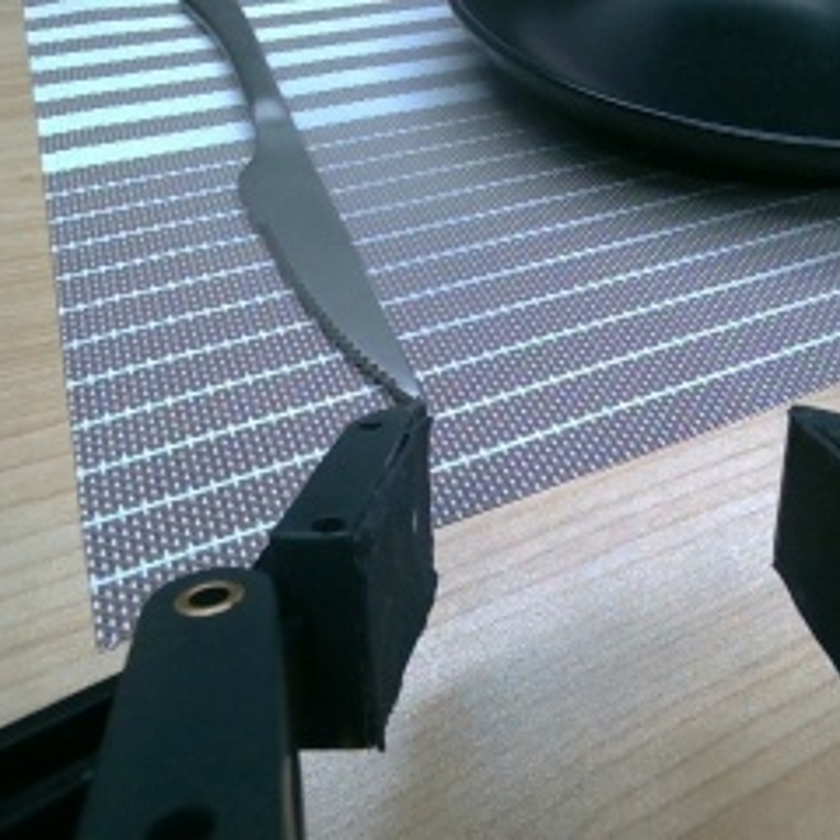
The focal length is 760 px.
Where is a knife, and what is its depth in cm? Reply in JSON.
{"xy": [281, 190], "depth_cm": 20.2}
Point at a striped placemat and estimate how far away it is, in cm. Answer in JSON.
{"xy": [628, 299], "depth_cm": 18.3}
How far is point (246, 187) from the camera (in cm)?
20.3
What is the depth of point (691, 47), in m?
0.264
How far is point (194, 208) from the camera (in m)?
0.198
